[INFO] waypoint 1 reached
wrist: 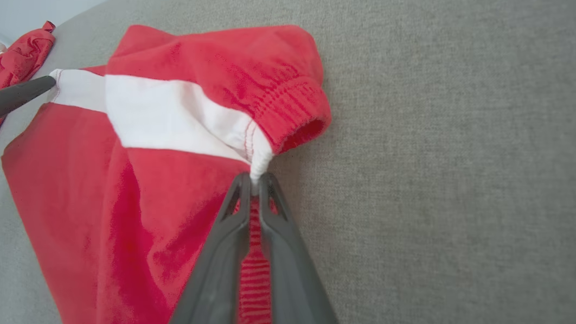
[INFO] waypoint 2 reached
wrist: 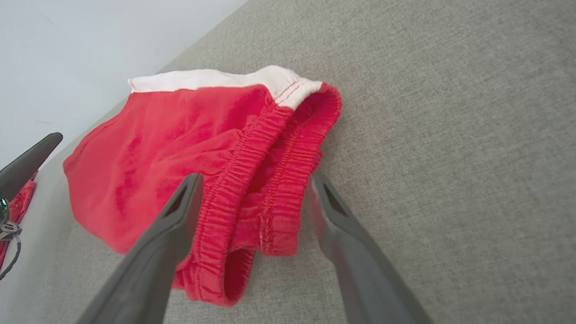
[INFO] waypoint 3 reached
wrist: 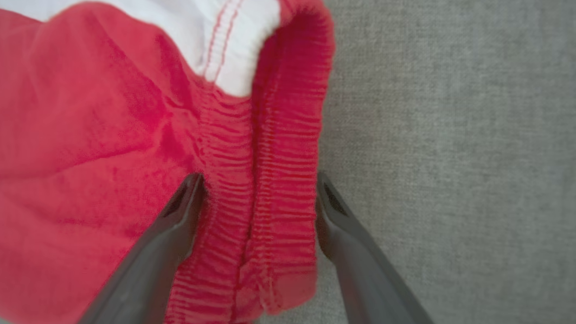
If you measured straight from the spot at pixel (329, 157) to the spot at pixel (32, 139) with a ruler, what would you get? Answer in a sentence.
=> Between the spot at pixel (329, 157) and the spot at pixel (32, 139), the distance is 13.8 cm.
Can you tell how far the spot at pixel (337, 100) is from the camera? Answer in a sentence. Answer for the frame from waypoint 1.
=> Seen from the camera, the spot at pixel (337, 100) lies at a depth of 14.1 cm.
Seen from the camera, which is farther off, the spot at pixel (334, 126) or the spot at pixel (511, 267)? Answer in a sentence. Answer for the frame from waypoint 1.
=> Of the spot at pixel (334, 126) and the spot at pixel (511, 267), the one with the larger depth is the spot at pixel (334, 126).
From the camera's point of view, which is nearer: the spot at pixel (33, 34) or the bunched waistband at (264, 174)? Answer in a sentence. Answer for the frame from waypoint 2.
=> Looking at the spot at pixel (33, 34) and the bunched waistband at (264, 174), what sits nearer the lens is the bunched waistband at (264, 174).
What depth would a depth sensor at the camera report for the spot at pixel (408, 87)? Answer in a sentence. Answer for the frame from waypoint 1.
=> The distance between the lens and the spot at pixel (408, 87) is 13.1 cm.
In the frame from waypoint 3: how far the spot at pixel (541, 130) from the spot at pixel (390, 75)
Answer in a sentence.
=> The distance separating the spot at pixel (541, 130) and the spot at pixel (390, 75) is roughly 4.8 cm.
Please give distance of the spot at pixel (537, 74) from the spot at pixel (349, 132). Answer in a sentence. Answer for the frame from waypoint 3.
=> The estimated distance from the spot at pixel (349, 132) to the spot at pixel (537, 74) is 6.0 cm.
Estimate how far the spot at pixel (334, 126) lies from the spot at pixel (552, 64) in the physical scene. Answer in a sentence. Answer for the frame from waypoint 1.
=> The distance of the spot at pixel (552, 64) from the spot at pixel (334, 126) is about 9.3 cm.
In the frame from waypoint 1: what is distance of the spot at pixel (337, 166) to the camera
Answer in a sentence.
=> Relative to the camera, the spot at pixel (337, 166) sits at a depth of 13.1 cm.
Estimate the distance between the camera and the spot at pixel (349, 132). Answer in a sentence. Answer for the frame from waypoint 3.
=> The distance between the camera and the spot at pixel (349, 132) comes out to 9.4 cm.
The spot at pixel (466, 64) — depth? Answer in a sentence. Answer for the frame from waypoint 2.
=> The estimated depth of the spot at pixel (466, 64) from the camera is 13.4 cm.
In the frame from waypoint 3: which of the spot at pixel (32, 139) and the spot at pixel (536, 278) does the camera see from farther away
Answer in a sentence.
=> Between the spot at pixel (32, 139) and the spot at pixel (536, 278), the more distant from the lens is the spot at pixel (32, 139).
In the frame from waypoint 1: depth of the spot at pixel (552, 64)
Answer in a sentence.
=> The image puts the spot at pixel (552, 64) at a depth of 11.3 cm.
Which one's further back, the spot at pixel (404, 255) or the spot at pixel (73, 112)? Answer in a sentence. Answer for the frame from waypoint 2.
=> Of the two, the spot at pixel (404, 255) and the spot at pixel (73, 112), the farther is the spot at pixel (73, 112).
